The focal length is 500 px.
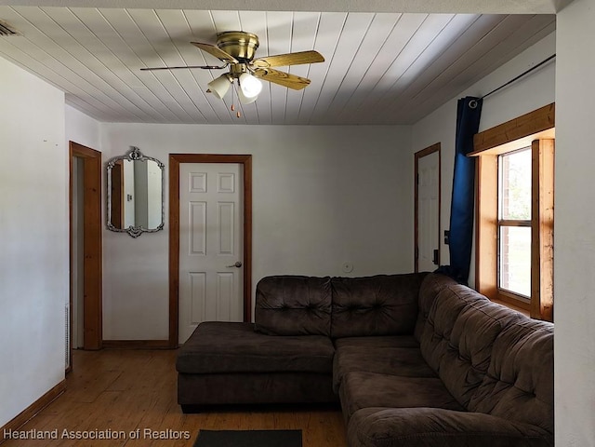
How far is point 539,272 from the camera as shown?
2707 mm

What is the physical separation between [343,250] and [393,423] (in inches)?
132

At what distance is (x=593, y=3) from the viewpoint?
1.22 metres

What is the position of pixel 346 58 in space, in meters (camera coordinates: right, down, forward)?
(0.29, -0.98, 2.95)

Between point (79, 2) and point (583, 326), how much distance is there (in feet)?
5.20

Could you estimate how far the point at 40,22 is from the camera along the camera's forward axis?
239 cm

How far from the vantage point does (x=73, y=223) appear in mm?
5078

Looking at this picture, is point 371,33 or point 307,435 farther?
point 307,435

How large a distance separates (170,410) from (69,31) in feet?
8.31

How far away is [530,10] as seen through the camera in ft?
4.56

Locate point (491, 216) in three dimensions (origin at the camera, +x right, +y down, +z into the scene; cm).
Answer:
(133, -5, 342)

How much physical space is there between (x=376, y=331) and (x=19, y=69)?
3107 millimetres

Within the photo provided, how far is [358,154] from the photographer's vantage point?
17.2 feet

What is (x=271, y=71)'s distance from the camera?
2.66 metres

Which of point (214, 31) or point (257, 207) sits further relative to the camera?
point (257, 207)

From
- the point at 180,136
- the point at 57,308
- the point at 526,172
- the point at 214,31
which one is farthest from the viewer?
the point at 180,136

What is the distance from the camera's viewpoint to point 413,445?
1.85m

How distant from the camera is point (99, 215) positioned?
16.4 feet

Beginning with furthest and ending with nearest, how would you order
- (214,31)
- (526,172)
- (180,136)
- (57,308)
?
(180,136) > (57,308) > (526,172) > (214,31)

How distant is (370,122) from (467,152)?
176 cm

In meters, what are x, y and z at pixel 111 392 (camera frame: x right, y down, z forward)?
(-1.46, 1.32, 3.91)

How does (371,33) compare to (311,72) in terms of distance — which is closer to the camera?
(371,33)

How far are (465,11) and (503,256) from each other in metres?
2.32
